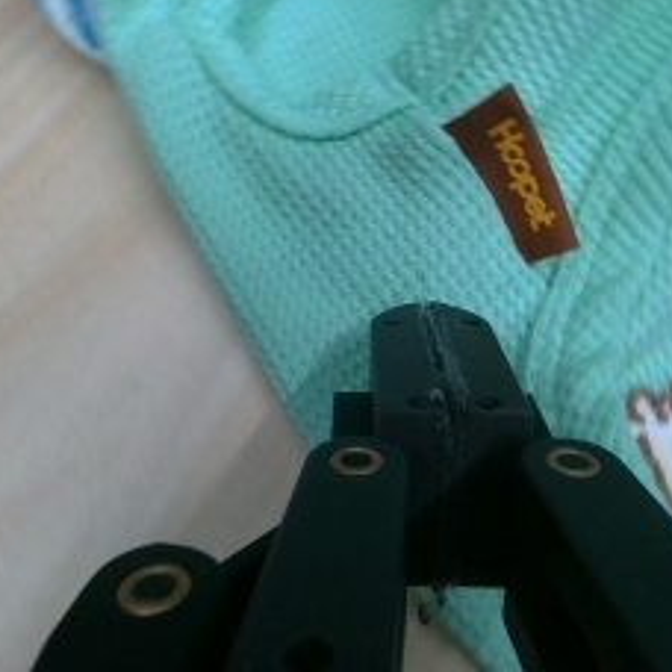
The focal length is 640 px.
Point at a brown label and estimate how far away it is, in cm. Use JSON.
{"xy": [490, 131], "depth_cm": 10.7}
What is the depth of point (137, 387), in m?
0.114
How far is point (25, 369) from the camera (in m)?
0.115
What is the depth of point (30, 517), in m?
0.107
